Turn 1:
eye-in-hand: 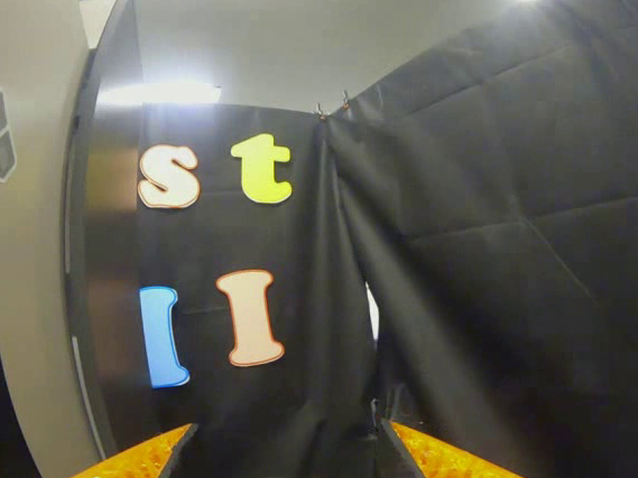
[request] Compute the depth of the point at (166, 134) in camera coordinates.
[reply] about 1.040 m
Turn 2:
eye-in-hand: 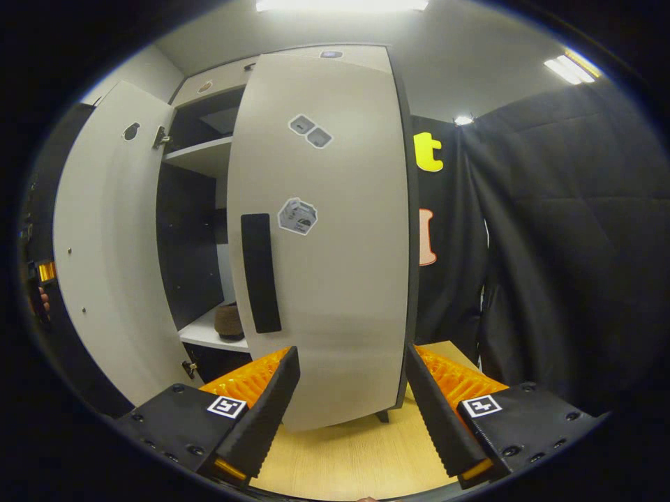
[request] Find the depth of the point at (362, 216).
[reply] about 0.294 m
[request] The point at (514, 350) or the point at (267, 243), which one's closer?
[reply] the point at (267, 243)
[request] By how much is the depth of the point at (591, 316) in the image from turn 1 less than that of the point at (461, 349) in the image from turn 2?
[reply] 0.471 m
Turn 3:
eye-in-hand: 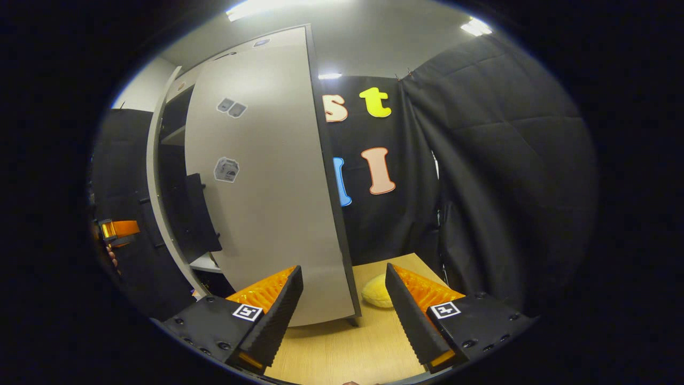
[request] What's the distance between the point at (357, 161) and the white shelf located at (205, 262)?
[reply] about 0.933 m
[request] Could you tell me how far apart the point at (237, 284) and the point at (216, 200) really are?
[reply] about 0.199 m
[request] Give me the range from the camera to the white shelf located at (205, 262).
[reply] about 0.354 m
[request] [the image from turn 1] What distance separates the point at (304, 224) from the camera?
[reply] about 1.215 m
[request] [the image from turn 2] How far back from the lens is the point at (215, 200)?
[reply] about 0.629 m
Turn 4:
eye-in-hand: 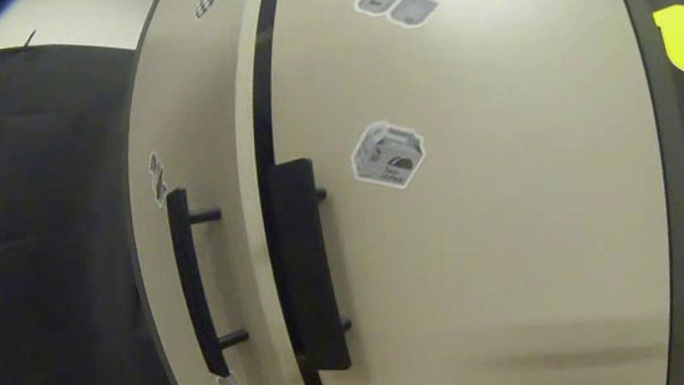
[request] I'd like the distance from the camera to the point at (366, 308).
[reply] about 0.252 m
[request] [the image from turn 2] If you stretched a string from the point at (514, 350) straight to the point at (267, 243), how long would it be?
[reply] about 1.094 m
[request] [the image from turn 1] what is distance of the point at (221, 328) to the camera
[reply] about 0.953 m
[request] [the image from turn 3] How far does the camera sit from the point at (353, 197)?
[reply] about 0.970 m
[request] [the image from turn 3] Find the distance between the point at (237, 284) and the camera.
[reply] about 0.260 m
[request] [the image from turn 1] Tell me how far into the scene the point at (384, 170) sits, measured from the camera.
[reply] about 1.031 m
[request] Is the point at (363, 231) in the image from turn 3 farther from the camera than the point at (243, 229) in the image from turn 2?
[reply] yes
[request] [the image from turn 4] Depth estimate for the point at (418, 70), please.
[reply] about 0.247 m
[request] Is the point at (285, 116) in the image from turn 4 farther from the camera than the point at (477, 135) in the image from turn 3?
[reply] no
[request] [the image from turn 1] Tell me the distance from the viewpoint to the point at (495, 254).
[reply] about 0.664 m
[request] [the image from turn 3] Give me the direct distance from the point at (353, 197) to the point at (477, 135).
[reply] about 0.761 m
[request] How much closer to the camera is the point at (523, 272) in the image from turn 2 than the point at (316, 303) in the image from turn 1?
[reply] 0.444 m
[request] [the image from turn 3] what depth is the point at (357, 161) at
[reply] about 0.981 m
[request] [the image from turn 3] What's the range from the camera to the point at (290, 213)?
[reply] about 0.273 m
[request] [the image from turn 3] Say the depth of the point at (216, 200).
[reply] about 0.233 m
